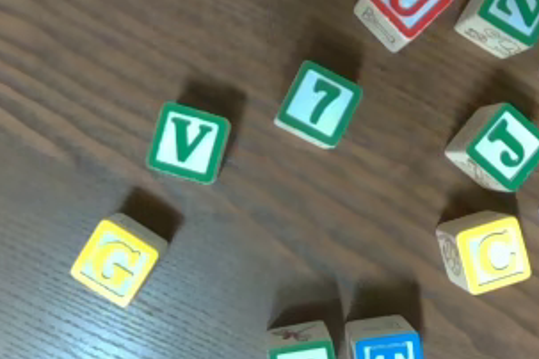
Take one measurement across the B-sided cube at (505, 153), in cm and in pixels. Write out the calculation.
Real size: about 3.6 cm
Endpoints: (469, 122), (529, 174)
Size in the image = sqrt((529 - 469)^2 + (174 - 122)^2) = 79 px
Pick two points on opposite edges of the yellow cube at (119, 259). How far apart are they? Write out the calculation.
Real size: about 3.1 cm
Endpoints: (88, 239), (147, 277)
Size in the image = sqrt((147 - 88)^2 + (277 - 239)^2) = 70 px
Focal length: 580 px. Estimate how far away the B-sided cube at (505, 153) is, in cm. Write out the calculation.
Distance = focal length * real size / size in the image = 580 * 3.6 / 79 = 26.4 cm
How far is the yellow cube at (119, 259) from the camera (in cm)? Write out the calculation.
Distance = focal length * real size / size in the image = 580 * 3.1 / 70 = 25.7 cm
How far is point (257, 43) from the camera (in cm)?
28.4
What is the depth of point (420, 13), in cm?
25.6
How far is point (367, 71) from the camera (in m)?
0.29
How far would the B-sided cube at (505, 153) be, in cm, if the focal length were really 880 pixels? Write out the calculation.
Distance = focal length * real size / size in the image = 880 * 3.6 / 79 = 40.1 cm
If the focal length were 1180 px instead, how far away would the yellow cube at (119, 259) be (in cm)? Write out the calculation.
Distance = focal length * real size / size in the image = 1180 * 3.1 / 70 = 52.3 cm
